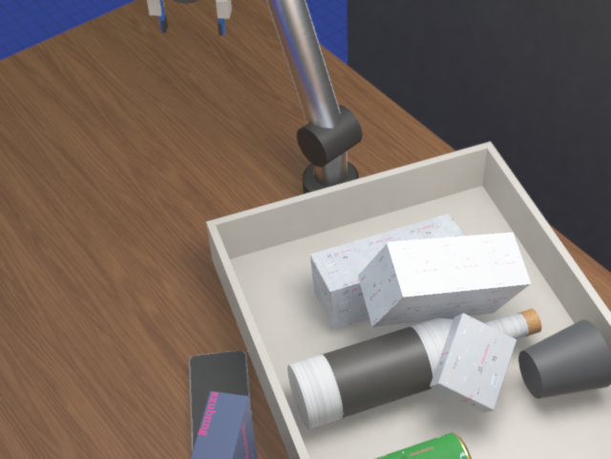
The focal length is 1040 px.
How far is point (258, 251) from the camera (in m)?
1.390
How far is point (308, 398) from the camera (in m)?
1.153
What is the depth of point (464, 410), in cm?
121.3
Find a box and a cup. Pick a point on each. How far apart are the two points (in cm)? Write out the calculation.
Box: at (474, 362), depth ≈ 116.2 cm
Cup: at (567, 362), depth ≈ 116.8 cm
Gap in the image plane ≈ 10.6 cm
Depth gap = 116.8 − 116.2 = 0.6 cm
Straight-line distance = √(gap in the image plane² + depth gap²) = √(10.6² + 0.6²) = 10.6 cm
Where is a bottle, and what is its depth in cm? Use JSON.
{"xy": [381, 368], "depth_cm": 117.1}
